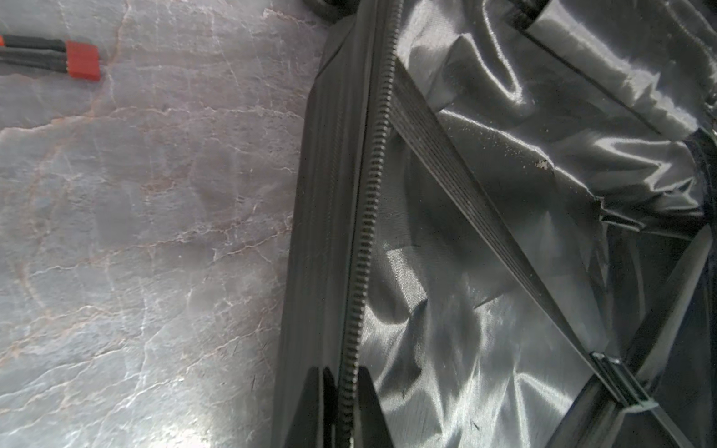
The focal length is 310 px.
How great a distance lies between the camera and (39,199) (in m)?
0.116

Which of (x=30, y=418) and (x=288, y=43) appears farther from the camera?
(x=288, y=43)

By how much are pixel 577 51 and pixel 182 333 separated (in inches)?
8.99

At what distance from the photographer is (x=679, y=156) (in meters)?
0.240

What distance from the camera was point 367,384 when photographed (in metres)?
0.085

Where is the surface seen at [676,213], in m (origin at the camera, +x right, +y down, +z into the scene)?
(0.263, -0.009, 0.277)

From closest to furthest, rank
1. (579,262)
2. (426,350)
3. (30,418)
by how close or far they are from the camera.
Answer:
(30,418) < (426,350) < (579,262)

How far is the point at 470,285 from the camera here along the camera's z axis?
252 mm

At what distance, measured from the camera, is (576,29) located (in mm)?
142

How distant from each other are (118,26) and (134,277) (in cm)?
11.0

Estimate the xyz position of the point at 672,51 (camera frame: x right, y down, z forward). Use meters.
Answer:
(0.145, -0.076, 0.153)

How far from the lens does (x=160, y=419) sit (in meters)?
0.140

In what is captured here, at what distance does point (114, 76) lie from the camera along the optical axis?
130mm

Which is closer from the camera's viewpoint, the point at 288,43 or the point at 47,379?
the point at 47,379

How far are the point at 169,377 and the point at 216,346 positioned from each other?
2.3 cm

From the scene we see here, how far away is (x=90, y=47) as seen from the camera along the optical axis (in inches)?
4.72

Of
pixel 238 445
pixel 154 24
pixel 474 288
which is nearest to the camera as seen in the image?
pixel 154 24

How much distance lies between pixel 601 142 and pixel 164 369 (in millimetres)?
314

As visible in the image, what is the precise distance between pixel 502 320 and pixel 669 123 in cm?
16.3

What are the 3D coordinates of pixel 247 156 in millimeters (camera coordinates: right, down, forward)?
(-62, -35, 164)

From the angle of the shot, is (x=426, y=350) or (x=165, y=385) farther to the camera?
(x=426, y=350)

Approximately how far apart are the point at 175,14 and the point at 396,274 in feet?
0.621

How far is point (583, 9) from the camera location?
0.447ft
